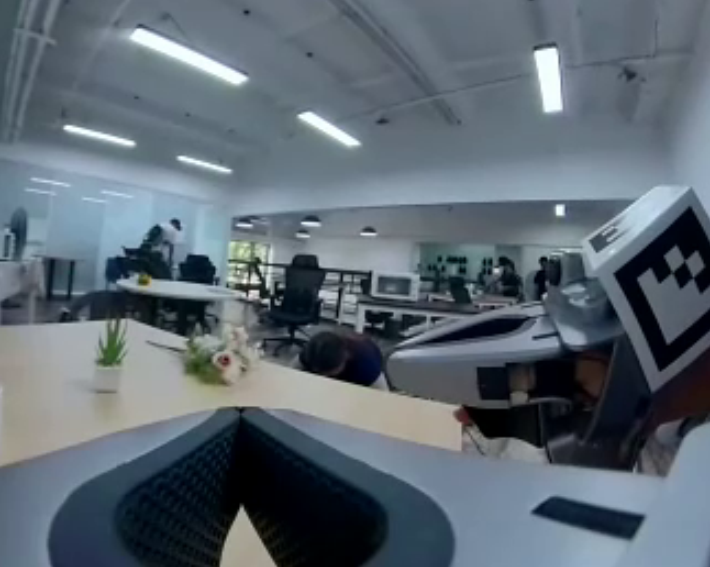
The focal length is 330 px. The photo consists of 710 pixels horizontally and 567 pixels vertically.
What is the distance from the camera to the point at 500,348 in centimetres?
18.1

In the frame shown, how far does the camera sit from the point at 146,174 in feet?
14.280

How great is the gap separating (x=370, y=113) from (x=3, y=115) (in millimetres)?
5478

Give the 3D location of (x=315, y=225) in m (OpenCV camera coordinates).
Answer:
(-0.672, -1.025, 5.844)

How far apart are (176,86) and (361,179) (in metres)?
3.351

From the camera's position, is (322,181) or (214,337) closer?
(214,337)

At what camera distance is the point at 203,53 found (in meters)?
2.314

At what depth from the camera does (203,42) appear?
310.1 centimetres

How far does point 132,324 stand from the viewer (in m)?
0.889

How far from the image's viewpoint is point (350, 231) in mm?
5890

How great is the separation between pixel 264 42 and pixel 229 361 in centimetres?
408.7

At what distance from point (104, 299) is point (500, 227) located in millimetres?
5877

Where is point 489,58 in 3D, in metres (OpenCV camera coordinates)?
(1.747, -2.536, 3.540)

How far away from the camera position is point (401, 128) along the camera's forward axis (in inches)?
212.48

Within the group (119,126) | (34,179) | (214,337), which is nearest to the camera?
(214,337)

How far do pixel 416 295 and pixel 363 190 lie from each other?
8.999 feet

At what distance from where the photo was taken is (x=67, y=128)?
340.8 centimetres

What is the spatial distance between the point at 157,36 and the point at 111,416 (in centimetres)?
299.0

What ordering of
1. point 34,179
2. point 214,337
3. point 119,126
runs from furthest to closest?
point 119,126, point 34,179, point 214,337

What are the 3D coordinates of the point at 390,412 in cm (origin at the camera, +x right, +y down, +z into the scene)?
(7.0, 23.3, 62.0)

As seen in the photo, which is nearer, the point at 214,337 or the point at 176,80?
the point at 214,337

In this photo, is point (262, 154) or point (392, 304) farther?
point (262, 154)

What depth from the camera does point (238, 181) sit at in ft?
18.472
